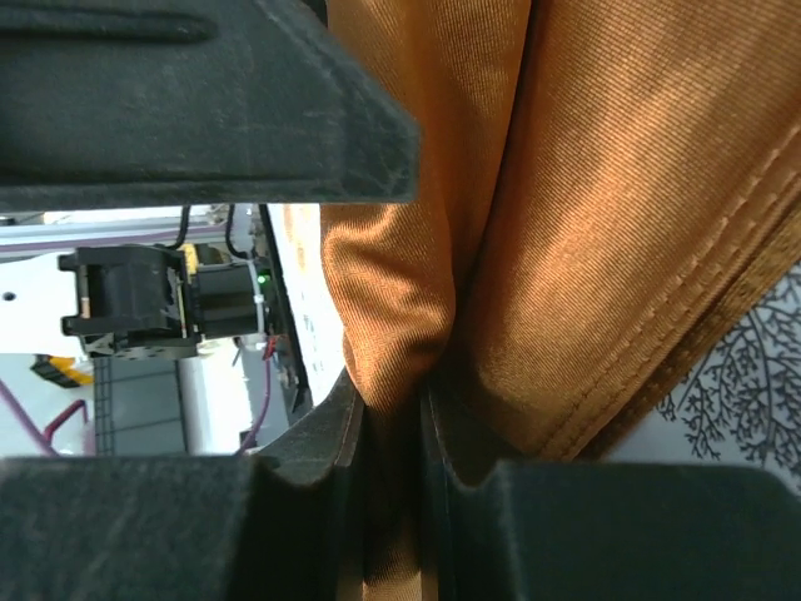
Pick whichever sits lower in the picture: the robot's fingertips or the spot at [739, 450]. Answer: the spot at [739, 450]
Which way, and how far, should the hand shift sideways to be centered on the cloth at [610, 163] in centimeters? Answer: right: 3.6
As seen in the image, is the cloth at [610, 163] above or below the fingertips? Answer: above
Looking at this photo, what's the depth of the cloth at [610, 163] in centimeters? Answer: 8.0
